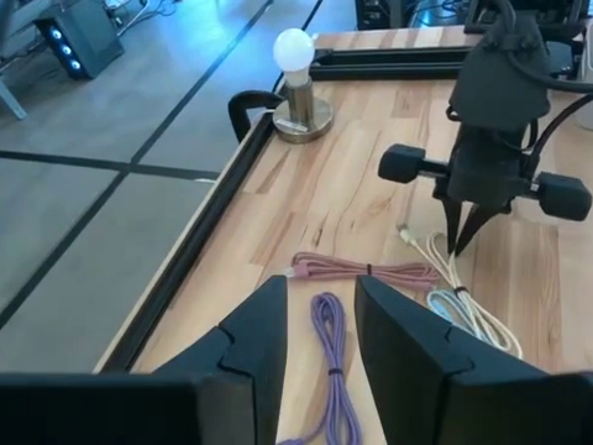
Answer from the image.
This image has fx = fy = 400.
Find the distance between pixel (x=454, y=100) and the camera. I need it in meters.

0.304 m.

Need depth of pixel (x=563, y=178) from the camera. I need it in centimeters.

36.8 cm.

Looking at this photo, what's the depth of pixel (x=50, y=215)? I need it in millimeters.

2100 mm.

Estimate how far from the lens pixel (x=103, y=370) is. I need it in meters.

0.413 m.

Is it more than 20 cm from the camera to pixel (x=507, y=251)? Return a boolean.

True

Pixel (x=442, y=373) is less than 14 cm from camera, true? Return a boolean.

True

